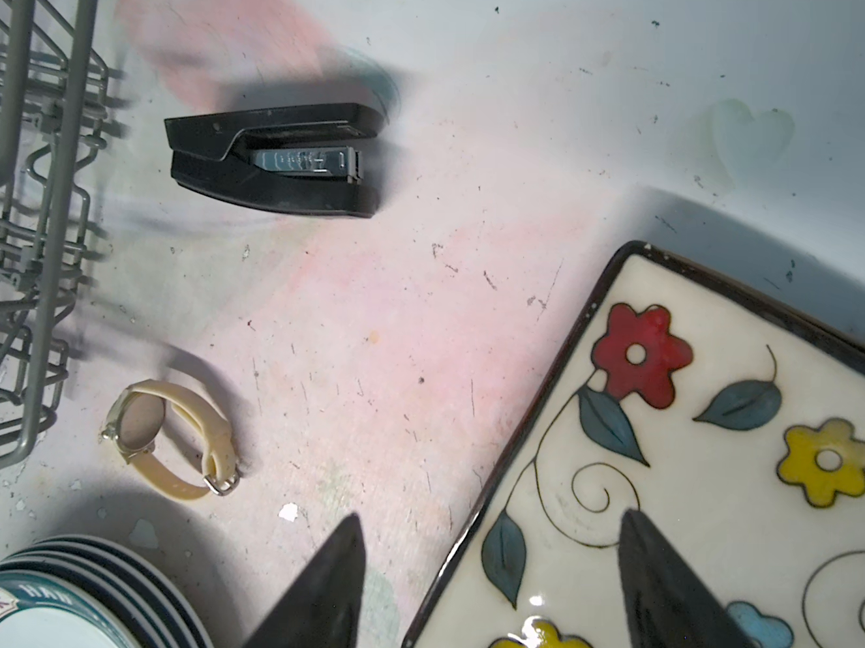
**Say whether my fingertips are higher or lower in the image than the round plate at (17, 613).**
Higher

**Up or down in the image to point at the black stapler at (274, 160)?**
Up

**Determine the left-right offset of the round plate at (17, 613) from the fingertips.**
256 mm left

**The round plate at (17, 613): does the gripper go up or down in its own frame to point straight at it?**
Down

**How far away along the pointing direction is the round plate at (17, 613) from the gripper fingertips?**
Roughly 75 mm

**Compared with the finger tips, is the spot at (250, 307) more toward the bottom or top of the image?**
Top

